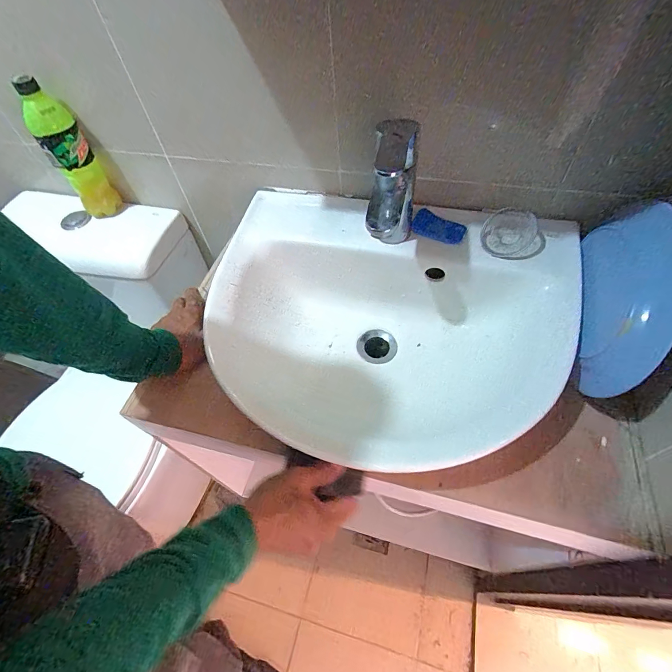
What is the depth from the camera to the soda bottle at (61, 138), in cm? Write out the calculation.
Edges: (17, 76), (117, 214)
Real size parallel to the image plane ~ 28.7 cm
Size in pixels = sqrt((117 - 17)**2 + (214 - 76)**2) = 170 px
Focal length ~ 360 px
Distance from the camera = focal length * real size / size in pixels = 360 * 28.7 / 170 = 60.8 cm
